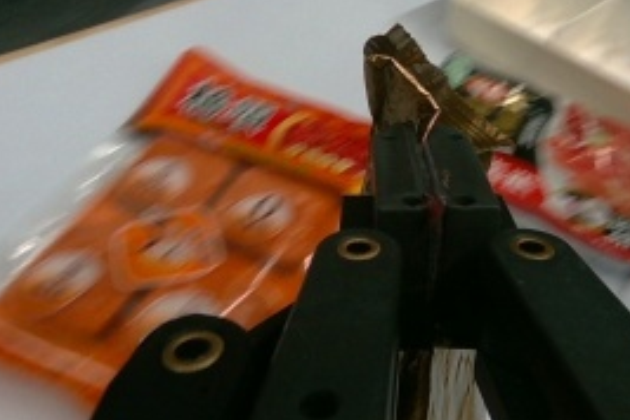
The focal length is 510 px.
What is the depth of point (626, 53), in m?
0.506
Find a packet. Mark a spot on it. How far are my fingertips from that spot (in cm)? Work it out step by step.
Where the fingertips would meet: pixel (412, 185), depth ≈ 11.4 cm
Packet: pixel (182, 234), depth ≈ 28.3 cm
Forward = object depth − fingertip depth = 28.3 − 11.4 = 16.9 cm
Right of the fingertips ≈ -11.2 cm
Down from the fingertips ≈ 3.8 cm
Total distance = √(forward² + right² + down²) = √(16.9² + (-11.2)² + 3.8²) = 20.6 cm
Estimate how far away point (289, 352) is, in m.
0.054
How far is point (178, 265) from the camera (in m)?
0.265
